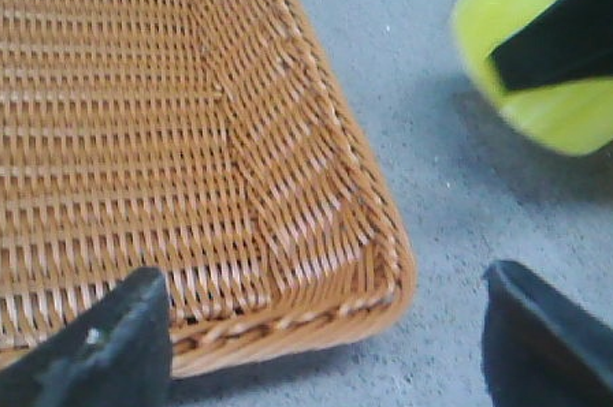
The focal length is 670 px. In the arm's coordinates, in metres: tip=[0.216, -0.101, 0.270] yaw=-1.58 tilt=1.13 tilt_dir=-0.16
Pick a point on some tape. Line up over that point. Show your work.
Tape: pixel (560, 90)
Going straight down, the gripper lands: below the picture
Error right in the picture ≈ 0.133 m
Error up in the picture ≈ 0.175 m
Picture right, in the arm's axes = (cos(yaw), sin(yaw)) = (cos(-1.58), sin(-1.58)) = (-0.009, -1.000)
Picture up, in the arm's axes = (-sin(yaw), cos(yaw)) = (1.000, -0.009)
Move = error right · picture right + error up · picture up = 0.133 · (-0.009, -1.000) + 0.175 · (1.000, -0.009) = (0.174, -0.135) m
Target = tip + move = (0.216, -0.101) + (0.174, -0.135) = (0.390, -0.236) m
Distance to move = √(0.174² + (-0.135)²) = 0.220 m
Lined up before moving (within 0.02 m)? 0.220 ≥ 0.02, so no
